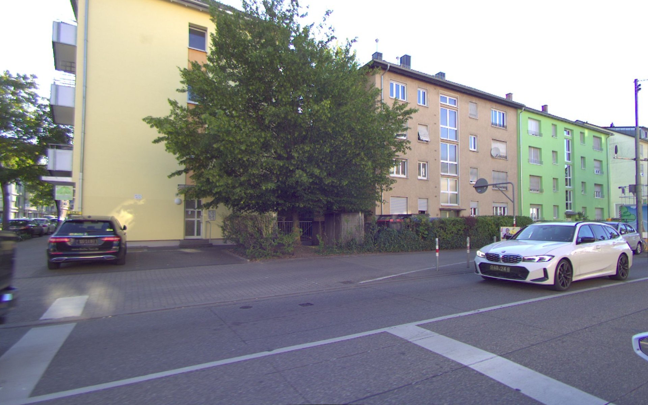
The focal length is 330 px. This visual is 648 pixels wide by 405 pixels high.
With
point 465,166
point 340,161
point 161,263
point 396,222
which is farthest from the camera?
point 465,166

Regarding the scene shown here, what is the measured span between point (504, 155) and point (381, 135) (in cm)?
2445

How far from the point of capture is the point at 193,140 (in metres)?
11.8

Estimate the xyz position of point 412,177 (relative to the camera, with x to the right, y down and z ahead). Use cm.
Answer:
(650, -199, 2498)

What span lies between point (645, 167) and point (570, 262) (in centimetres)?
5817

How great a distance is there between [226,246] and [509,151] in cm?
2830

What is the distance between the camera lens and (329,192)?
14.5m

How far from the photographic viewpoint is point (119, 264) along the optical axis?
969cm

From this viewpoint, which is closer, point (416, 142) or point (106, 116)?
point (106, 116)

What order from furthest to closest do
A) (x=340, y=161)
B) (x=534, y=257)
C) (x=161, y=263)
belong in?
(x=340, y=161) → (x=161, y=263) → (x=534, y=257)

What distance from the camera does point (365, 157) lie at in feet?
42.8

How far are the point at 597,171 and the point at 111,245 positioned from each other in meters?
49.8

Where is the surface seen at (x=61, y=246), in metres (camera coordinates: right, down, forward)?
(-2.83, 0.42, 3.54)

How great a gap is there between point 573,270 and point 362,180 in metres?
6.88

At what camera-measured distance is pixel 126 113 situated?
15.7 meters

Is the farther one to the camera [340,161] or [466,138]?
[466,138]

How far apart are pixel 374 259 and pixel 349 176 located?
290 centimetres

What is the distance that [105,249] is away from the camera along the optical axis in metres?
9.32

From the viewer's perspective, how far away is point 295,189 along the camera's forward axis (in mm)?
11750

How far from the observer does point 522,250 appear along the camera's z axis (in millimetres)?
7348

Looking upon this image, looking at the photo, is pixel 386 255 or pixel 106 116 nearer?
pixel 386 255

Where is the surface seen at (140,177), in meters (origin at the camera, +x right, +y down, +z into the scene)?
(-8.91, -1.29, 15.92)

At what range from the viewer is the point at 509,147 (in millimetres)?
31359
